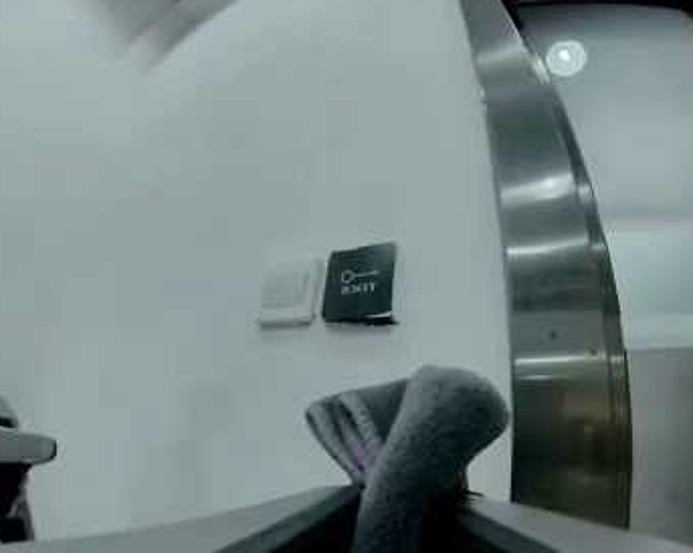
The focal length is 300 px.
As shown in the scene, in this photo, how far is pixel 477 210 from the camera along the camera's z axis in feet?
1.030

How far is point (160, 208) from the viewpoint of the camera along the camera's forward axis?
704 mm

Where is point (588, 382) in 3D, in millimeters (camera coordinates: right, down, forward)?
(175, 72, 169)

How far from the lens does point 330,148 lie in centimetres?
48.7

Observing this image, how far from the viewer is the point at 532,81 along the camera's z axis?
313mm

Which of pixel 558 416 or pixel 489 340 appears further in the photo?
pixel 489 340

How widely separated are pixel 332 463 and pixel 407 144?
1.345 ft

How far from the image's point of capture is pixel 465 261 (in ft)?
0.974

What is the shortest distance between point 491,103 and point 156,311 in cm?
63.2

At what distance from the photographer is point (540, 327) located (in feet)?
0.666

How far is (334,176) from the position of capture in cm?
45.0

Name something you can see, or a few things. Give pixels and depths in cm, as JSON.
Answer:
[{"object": "grey cloth", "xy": [401, 505], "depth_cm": 7.3}]

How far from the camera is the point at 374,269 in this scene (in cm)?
33.5

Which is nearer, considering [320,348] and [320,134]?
[320,348]

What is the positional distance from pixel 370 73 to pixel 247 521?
2.176 feet

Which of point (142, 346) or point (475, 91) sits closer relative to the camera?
point (475, 91)

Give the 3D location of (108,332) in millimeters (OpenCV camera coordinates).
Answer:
(-565, 107, 629)

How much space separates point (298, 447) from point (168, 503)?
0.902 ft
